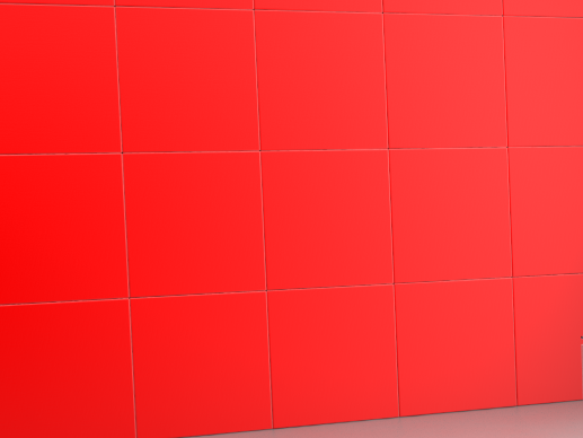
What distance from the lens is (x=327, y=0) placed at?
3727mm

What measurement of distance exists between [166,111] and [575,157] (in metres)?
1.65

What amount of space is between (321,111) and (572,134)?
1.05 meters

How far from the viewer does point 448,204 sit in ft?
12.6

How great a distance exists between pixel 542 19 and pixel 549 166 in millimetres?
566

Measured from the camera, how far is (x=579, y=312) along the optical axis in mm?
4023

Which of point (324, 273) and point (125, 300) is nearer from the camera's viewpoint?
point (125, 300)

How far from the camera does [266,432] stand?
11.5 ft

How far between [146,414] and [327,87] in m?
1.35

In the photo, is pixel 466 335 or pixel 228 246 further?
pixel 466 335

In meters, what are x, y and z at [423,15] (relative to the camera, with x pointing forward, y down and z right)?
(3.86, -0.75, 0.49)

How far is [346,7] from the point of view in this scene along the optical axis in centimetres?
375

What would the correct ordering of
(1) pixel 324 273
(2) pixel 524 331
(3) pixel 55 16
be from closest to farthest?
(3) pixel 55 16
(1) pixel 324 273
(2) pixel 524 331

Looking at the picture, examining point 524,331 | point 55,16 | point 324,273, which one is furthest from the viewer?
point 524,331

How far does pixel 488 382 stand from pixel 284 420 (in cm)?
84

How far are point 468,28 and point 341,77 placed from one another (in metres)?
0.56

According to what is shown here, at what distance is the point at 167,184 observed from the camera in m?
3.48

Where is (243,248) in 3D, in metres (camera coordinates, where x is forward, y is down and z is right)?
(3.56, 0.11, -0.17)

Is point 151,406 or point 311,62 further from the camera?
point 311,62

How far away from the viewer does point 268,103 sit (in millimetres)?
3626

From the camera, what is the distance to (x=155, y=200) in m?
3.46

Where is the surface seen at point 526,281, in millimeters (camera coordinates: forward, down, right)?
(3949, 246, 905)

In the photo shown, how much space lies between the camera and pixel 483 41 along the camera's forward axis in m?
3.94
